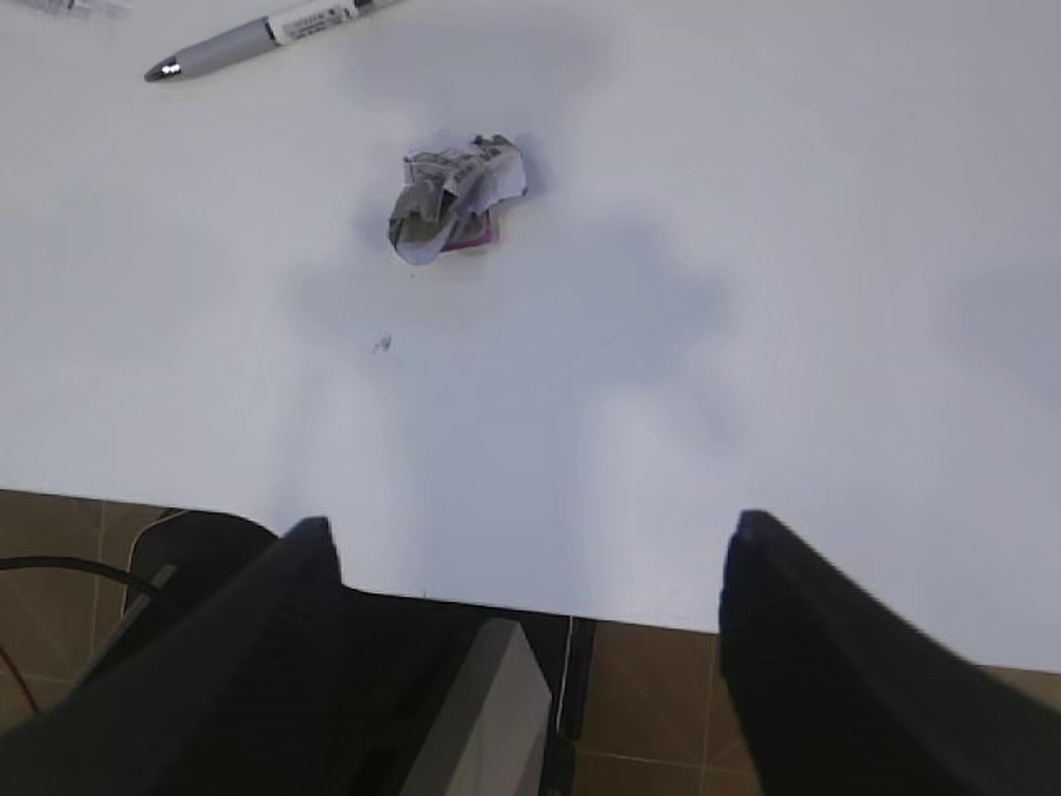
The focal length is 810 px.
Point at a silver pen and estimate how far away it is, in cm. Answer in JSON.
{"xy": [259, 37], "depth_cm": 32.0}
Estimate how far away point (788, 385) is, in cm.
30.5
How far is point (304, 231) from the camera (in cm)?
32.6
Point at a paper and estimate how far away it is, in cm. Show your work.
Pixel: (455, 183)
Opposite edges: (391, 214), (525, 182)
Span in pixels = √((525 − 391)² + (214 − 182)²) = 138 px
True span ≈ 5.1 cm
Distance from the camera = focal length × true span / span in pixels = 810 × 5.1 / 138 = 29.9 cm
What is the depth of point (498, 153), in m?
0.303
